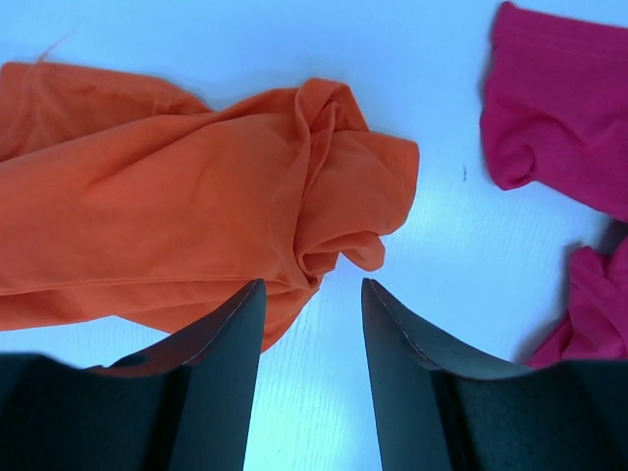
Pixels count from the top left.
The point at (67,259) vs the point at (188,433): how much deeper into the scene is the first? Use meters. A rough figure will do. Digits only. 0.23
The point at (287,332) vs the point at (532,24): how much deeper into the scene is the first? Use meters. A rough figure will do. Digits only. 0.07
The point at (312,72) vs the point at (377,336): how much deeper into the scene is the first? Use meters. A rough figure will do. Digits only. 0.18
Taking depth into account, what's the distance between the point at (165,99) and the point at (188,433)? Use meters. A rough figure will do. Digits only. 0.27
